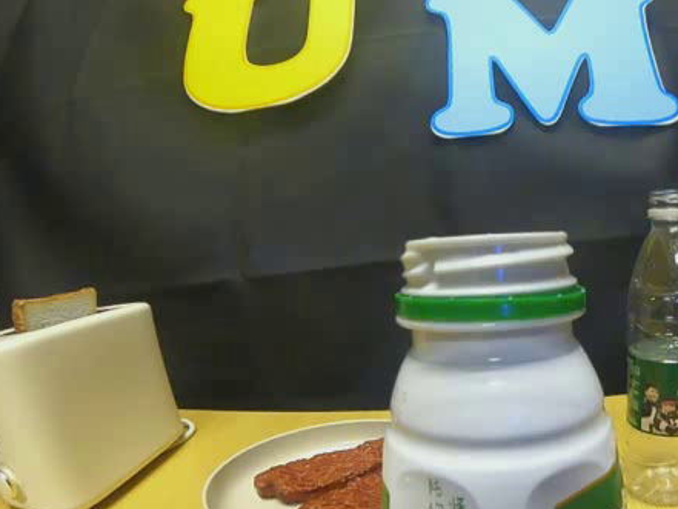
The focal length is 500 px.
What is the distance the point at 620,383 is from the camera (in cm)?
56.9

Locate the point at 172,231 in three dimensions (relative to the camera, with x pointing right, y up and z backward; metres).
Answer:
(-0.246, 0.044, -0.712)

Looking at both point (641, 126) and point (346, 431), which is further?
point (641, 126)

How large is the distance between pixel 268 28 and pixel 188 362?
572mm

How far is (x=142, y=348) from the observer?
0.444 m

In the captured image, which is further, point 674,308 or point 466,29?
point 466,29

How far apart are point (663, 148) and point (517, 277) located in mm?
652

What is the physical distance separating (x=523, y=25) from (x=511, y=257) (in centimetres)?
70.5

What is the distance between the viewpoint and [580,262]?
59.2 cm

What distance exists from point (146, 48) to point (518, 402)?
0.895 metres

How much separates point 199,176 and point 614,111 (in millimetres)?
584

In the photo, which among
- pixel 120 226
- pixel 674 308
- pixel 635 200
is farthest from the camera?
pixel 120 226

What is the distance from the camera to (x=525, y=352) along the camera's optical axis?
8.2 centimetres

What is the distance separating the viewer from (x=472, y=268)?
8.6 centimetres

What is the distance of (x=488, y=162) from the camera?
0.630 meters

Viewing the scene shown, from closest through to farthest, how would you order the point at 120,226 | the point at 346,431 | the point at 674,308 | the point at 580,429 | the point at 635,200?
the point at 580,429 → the point at 674,308 → the point at 346,431 → the point at 635,200 → the point at 120,226

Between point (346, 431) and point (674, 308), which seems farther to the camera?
point (346, 431)

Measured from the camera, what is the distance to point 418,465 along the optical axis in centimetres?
8.4

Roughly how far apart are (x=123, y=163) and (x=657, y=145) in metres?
0.778

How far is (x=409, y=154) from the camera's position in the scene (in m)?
0.654

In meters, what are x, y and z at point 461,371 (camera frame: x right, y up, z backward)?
(0.021, -0.024, -0.085)

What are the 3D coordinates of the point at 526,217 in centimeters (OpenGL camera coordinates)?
(23.5, 5.8, -61.2)

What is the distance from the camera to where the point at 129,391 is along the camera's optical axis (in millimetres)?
408
